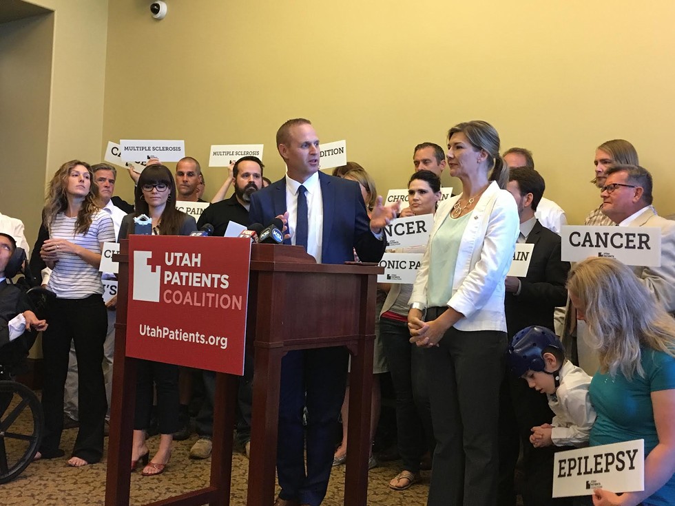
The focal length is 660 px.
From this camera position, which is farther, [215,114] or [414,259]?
[215,114]

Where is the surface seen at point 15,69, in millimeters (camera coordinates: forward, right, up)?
(6059, -2950, 1685)

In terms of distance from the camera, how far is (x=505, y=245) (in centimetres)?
230

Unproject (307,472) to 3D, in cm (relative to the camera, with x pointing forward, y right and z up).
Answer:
(255, -12, -85)

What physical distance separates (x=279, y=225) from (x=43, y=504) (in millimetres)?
1820

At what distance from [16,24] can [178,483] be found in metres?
4.80

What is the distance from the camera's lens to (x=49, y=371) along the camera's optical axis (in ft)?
11.7

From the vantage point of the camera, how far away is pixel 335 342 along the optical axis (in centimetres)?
199

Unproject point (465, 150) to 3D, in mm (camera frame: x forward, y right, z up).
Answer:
(2434, 473, 378)

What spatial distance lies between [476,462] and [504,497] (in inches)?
20.2

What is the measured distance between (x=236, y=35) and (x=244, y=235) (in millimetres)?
4001

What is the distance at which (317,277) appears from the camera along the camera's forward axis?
6.30ft

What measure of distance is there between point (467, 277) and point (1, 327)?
2222 mm

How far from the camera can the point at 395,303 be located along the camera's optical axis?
346cm

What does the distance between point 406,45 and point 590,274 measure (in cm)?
296

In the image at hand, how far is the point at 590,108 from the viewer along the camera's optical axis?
3.75 m

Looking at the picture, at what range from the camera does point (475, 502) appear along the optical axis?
228 centimetres

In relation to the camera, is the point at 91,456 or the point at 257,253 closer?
the point at 257,253

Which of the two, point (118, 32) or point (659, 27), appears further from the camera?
point (118, 32)

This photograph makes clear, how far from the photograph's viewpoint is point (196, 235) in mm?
1981

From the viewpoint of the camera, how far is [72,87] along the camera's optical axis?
601cm

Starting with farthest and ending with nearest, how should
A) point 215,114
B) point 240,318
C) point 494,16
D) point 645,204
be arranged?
point 215,114
point 494,16
point 645,204
point 240,318

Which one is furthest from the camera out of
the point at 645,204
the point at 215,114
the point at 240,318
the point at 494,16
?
the point at 215,114
